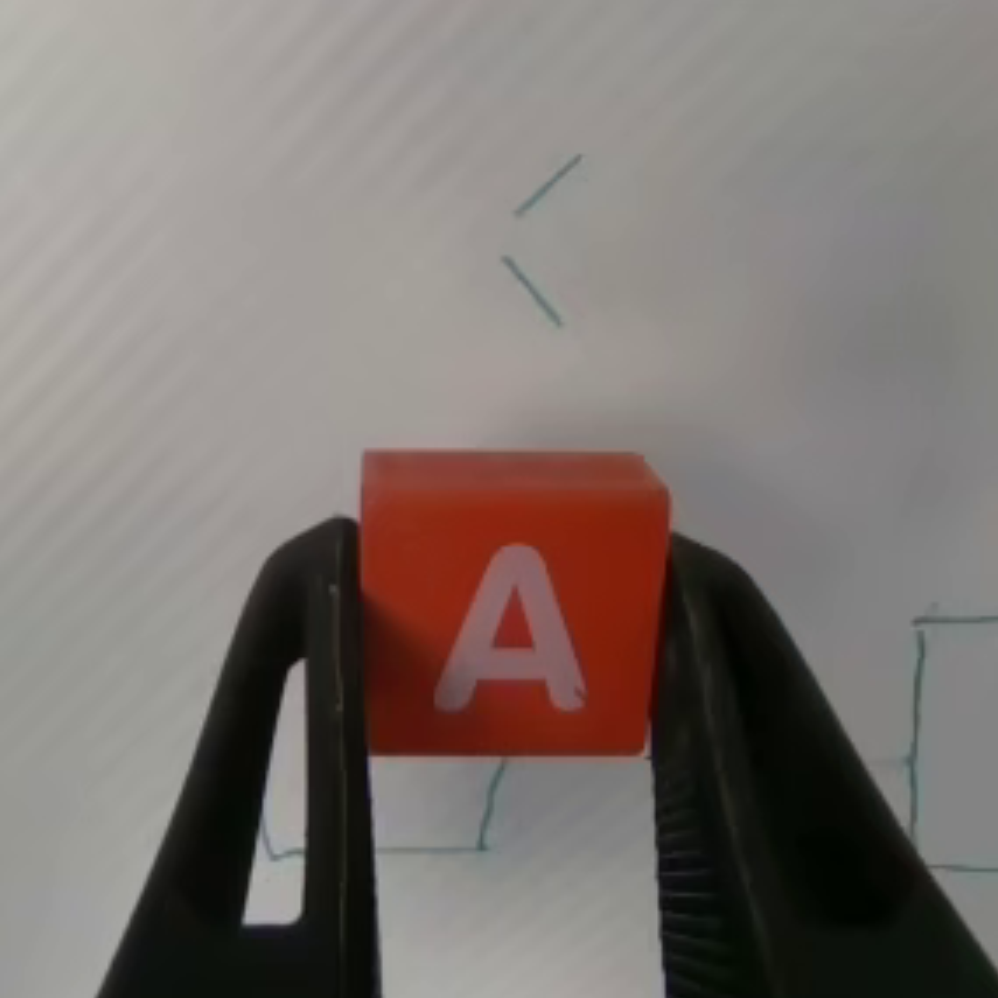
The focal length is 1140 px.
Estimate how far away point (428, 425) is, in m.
0.168
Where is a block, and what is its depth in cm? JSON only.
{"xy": [509, 541], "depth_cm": 10.6}
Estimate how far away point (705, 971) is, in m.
0.087
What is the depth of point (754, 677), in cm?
9.9
